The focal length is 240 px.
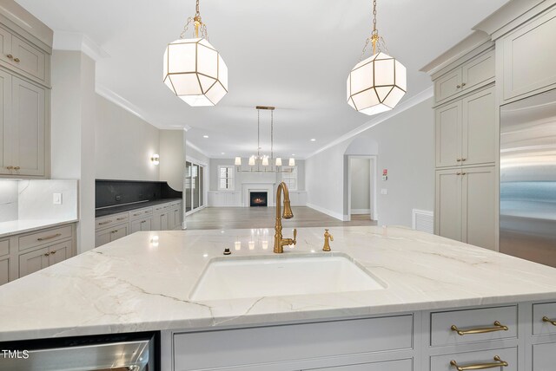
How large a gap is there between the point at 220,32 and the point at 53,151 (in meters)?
2.16

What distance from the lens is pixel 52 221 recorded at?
236 centimetres

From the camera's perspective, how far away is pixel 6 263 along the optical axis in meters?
1.83

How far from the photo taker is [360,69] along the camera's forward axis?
1.51 meters

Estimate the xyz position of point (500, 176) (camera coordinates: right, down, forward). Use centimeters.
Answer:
(196, -8, 209)

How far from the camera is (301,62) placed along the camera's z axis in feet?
9.70

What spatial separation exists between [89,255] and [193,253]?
519mm

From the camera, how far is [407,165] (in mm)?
4488

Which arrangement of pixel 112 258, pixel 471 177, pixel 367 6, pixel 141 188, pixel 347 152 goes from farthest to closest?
pixel 347 152 → pixel 141 188 → pixel 471 177 → pixel 367 6 → pixel 112 258

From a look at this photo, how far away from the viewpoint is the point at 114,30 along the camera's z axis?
2369 millimetres

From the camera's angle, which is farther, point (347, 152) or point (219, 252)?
point (347, 152)

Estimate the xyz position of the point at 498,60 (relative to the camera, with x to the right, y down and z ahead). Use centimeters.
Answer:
(198, -113, 213)

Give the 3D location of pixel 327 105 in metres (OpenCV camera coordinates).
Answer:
(0.95, -1.53, 4.52)

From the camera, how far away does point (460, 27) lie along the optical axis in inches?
90.8

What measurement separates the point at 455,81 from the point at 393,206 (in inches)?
110

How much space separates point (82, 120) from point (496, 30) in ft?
13.6

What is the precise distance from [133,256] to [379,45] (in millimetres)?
3040

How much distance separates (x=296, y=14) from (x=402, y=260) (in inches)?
85.7

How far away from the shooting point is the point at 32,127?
7.74 feet

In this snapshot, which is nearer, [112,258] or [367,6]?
[112,258]

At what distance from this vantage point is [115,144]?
167 inches

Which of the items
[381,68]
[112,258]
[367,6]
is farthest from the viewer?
[367,6]

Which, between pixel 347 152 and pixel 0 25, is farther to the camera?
pixel 347 152
